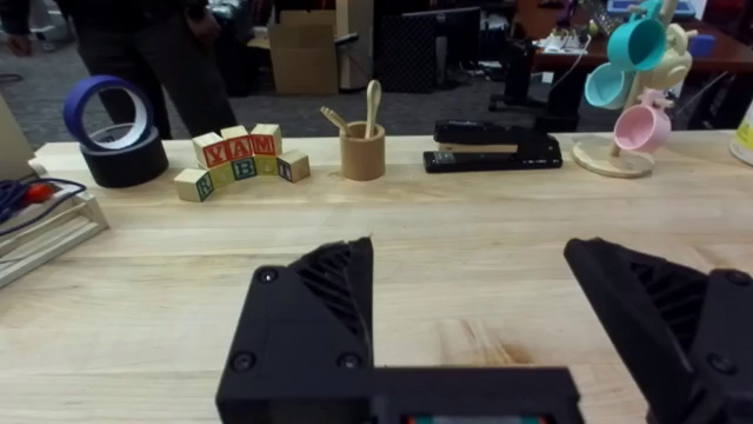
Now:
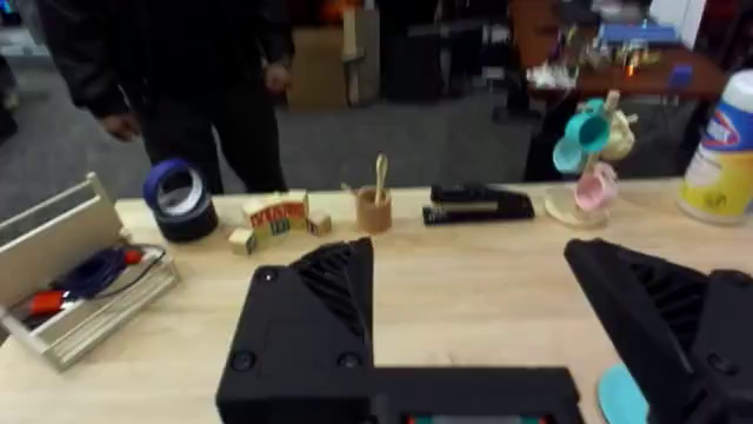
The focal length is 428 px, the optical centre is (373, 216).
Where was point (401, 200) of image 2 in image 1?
[398, 146]
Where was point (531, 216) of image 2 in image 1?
[557, 162]
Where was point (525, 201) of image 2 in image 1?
[551, 144]
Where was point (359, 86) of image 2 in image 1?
[351, 73]
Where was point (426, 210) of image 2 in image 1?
[428, 154]
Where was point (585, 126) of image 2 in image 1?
[637, 33]
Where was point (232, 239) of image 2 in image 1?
[179, 179]
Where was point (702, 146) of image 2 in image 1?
out of view
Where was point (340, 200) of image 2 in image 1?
[322, 146]
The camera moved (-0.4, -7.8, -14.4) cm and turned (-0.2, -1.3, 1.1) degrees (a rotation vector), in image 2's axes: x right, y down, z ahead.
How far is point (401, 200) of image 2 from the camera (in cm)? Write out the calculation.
Same point in image 1: (398, 146)
Lens distortion: small
With the camera's turn undone = (398, 146) rotated by (0.2, 1.3, -1.1) degrees = (406, 144)
Disparity in y = 144 − 200 = -56 px
Pixels from centre = 144 − 216 = -72 px
Depth = (focal length × move down − pixels from centre × move ahead) ÷ disparity = (428 × (-7.8) − (-72) × (-14.4)) ÷ (-56) = (-3338.4 − 1036.8) ÷ (-56) = -4375.2 ÷ (-56) = 78.1 cm
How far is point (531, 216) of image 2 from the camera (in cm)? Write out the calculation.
Same point in image 1: (557, 162)
Lens distortion: small
With the camera's turn undone = (557, 162) rotated by (0.2, 1.3, -1.1) degrees = (568, 156)
Disparity in y = 156 − 216 = -60 px
Pixels from centre = 156 − 216 = -60 px
Depth = (focal length × move down − pixels from centre × move ahead) ÷ disparity = (428 × (-7.8) − (-60) × (-14.4)) ÷ (-60) = (-3338.4 − 864) ÷ (-60) = -4202.4 ÷ (-60) = 70.0 cm
